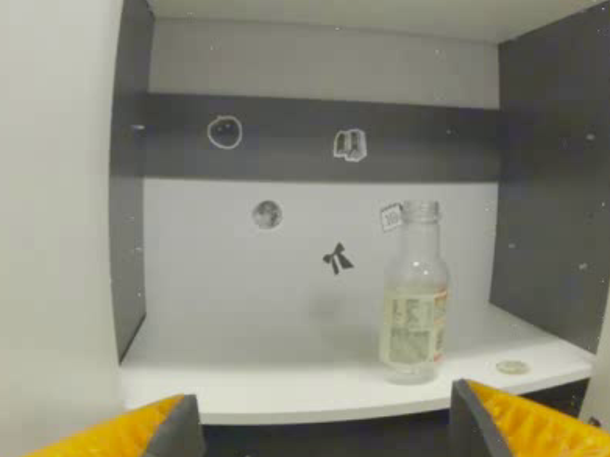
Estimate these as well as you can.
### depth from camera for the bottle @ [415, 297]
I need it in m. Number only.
0.460

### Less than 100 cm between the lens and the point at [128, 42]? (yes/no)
yes

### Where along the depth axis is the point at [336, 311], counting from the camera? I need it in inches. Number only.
27.4

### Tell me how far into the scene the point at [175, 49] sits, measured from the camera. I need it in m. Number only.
0.595

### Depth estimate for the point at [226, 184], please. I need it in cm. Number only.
63.9

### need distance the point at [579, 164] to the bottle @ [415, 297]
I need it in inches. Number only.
10.6

